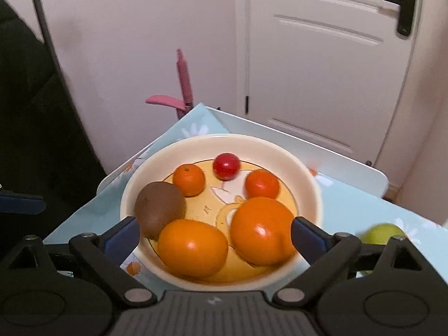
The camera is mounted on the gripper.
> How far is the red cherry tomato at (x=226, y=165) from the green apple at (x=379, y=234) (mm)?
The distance is about 179 mm.
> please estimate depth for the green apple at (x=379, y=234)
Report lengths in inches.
Around 7.6 in.
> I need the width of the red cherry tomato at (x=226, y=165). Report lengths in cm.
Approximately 3.1 cm.
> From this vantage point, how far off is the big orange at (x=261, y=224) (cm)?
About 20.3 cm.
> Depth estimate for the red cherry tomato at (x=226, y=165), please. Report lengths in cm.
Its depth is about 29.3 cm.
